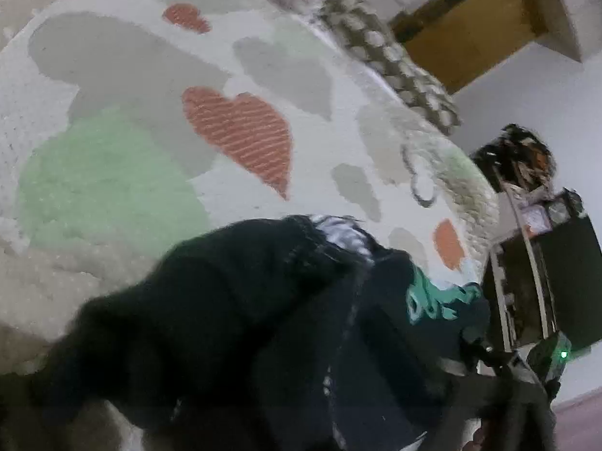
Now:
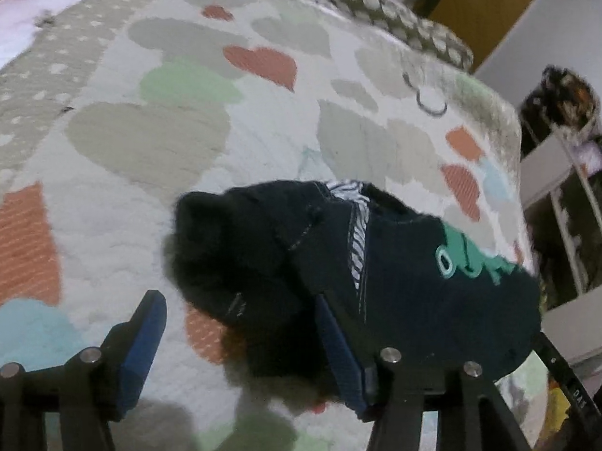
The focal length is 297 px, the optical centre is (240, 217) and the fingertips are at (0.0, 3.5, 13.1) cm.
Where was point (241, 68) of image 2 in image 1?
[210, 143]
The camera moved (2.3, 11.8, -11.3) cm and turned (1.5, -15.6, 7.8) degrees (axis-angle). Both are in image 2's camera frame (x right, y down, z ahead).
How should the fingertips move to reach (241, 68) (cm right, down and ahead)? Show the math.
Same point in image 1: (210, 143)
Lens distortion: too large to triangulate
Depth by eye ~ 28.7 cm
Right of the camera ~ 0.1 cm
Down from the camera ~ -15.7 cm
From the fingertips = (right, down, depth) - fingertips = (0.1, -15.7, 28.7) - (0.0, 3.5, 13.1) = (0.1, -19.2, 15.6) cm
Between the fingers? no
